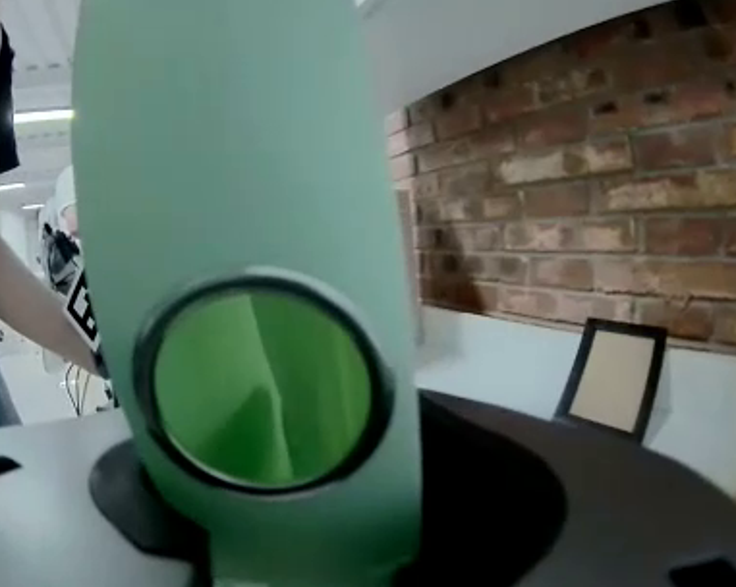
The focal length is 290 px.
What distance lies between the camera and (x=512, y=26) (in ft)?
0.88

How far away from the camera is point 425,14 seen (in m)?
0.25

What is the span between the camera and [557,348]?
0.41 meters

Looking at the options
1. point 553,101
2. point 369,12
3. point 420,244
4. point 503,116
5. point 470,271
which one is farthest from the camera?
point 420,244

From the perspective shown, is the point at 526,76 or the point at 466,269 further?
the point at 466,269

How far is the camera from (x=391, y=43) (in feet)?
1.01

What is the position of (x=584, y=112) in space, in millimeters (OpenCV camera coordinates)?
(342, -258, 348)

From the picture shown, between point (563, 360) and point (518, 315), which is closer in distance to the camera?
point (563, 360)

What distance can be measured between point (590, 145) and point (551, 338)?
0.30m

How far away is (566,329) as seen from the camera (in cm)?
46.2

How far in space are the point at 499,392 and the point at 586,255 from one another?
10.04 inches

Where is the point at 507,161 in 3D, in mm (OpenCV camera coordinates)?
(256, -228, 473)

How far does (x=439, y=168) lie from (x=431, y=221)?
117 millimetres

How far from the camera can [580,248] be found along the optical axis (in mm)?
419

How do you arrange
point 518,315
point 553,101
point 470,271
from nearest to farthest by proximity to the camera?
point 553,101 < point 518,315 < point 470,271

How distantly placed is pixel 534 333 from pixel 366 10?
0.50 meters

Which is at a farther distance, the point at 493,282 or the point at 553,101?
the point at 493,282

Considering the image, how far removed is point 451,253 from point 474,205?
117 millimetres

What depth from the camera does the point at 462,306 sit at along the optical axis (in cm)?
63.1

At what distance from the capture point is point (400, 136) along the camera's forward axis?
64.4 cm

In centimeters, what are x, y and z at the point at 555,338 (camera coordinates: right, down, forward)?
(28.4, 7.5, 41.9)

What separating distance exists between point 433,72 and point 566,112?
0.23 m

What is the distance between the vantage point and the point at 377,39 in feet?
0.97
